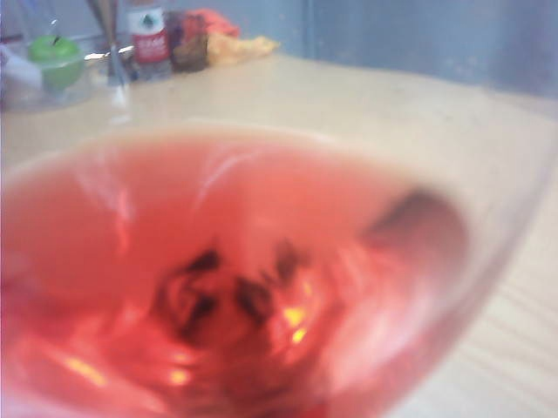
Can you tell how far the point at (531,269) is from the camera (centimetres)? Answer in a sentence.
In this image, the depth of the point at (531,269) is roughly 24.5 cm.
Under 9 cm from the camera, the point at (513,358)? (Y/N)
N
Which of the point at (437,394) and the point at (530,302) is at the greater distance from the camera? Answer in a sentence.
Checking the point at (437,394) against the point at (530,302), the farther from the camera turns out to be the point at (530,302).
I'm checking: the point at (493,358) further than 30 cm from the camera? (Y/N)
N
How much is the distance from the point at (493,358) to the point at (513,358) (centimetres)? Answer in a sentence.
From the point at (493,358) to the point at (513,358) it is 0.9 cm.
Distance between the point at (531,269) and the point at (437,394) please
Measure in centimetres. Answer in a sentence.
Between the point at (531,269) and the point at (437,394), the distance is 11.5 cm.
